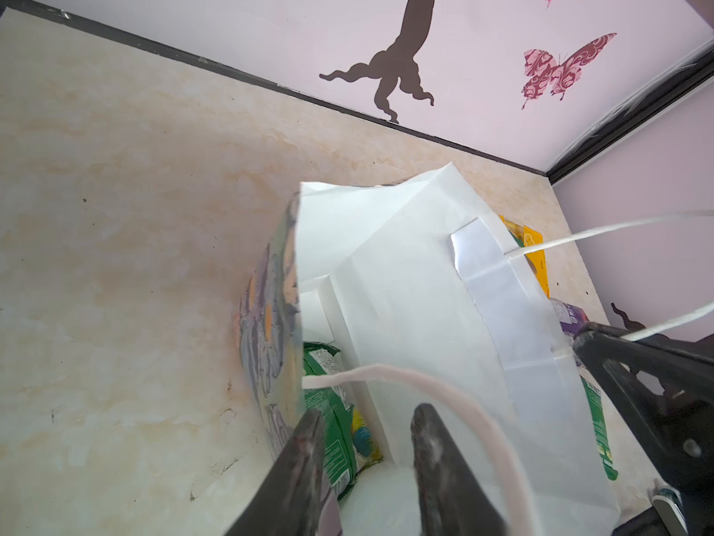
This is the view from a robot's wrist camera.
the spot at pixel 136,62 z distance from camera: 0.43m
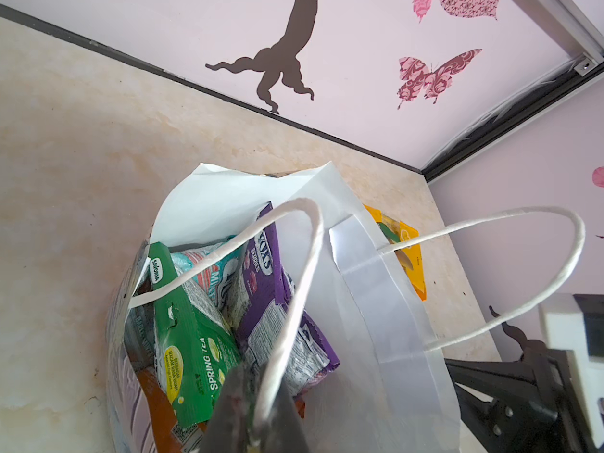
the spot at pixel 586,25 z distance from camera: 0.67m
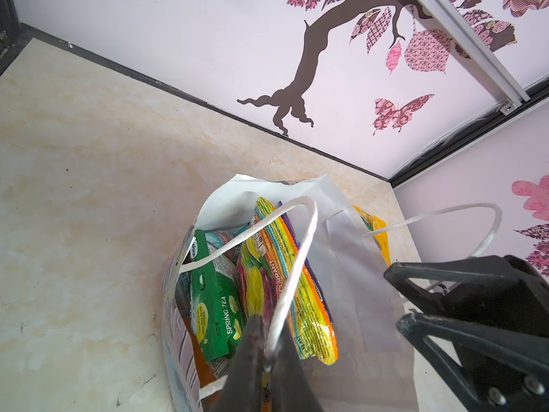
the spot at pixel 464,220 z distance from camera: 0.78m
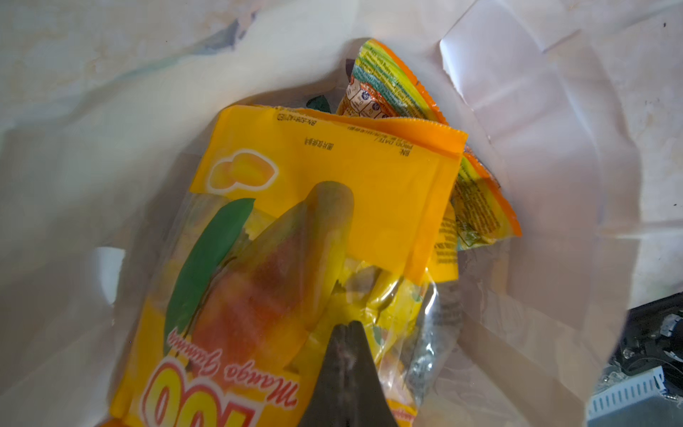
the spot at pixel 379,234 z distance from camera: 0.09m
